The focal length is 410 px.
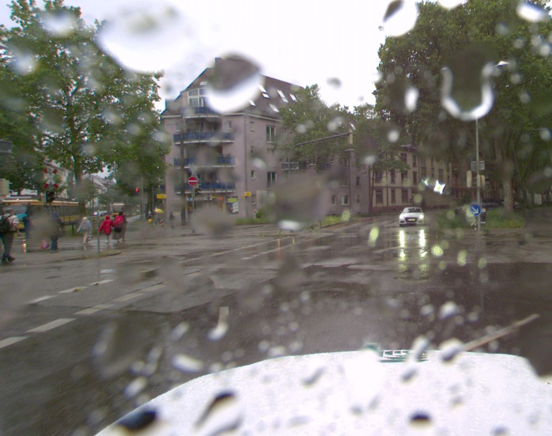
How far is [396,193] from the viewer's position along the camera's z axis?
224 feet

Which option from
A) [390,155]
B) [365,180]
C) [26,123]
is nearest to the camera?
[26,123]

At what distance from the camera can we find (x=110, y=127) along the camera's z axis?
34670mm

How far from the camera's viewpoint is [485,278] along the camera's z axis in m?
17.1

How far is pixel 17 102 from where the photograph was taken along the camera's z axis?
1126 inches

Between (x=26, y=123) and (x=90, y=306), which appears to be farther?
(x=26, y=123)

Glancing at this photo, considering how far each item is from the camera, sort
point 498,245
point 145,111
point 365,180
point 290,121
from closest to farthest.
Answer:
point 498,245, point 145,111, point 290,121, point 365,180

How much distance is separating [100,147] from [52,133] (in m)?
8.64

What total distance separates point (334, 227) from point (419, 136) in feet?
57.3

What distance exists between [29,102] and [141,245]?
72.2 ft

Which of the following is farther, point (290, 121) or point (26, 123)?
point (290, 121)

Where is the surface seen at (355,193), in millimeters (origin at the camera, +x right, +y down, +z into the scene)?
(12225, -3694, 60905)

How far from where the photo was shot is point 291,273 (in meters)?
22.6

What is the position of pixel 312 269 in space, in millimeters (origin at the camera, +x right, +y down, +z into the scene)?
(2145, 2714, 22538)

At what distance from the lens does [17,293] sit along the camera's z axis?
352 inches

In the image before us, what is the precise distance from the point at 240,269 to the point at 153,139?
57.3 ft

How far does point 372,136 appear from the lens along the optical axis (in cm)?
5387

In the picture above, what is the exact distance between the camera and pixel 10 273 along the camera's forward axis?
12.2 m

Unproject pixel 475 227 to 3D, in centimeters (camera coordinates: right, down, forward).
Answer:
(938, 52, 1761)

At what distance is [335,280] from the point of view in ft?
25.6

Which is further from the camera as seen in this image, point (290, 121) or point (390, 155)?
point (390, 155)

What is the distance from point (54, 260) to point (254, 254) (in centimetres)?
900

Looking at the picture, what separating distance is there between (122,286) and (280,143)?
143ft
